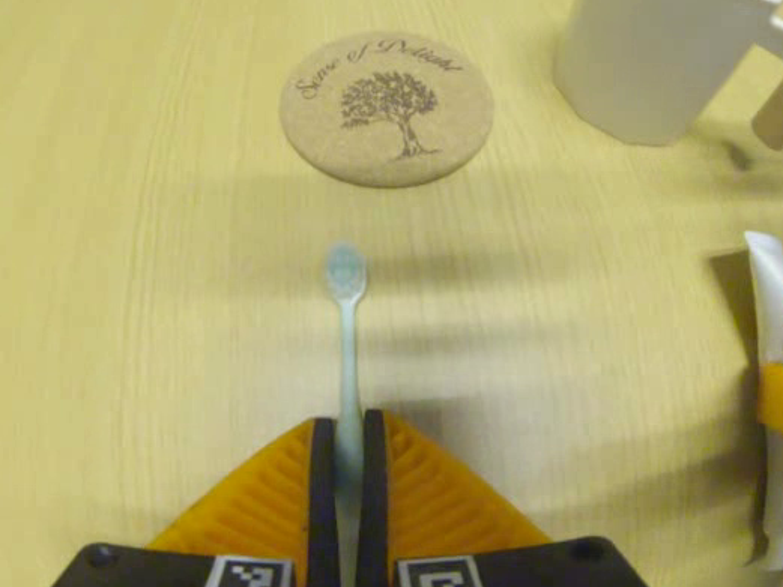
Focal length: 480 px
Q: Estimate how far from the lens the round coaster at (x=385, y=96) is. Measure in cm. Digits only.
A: 20.3
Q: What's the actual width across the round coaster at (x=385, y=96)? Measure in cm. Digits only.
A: 9.3
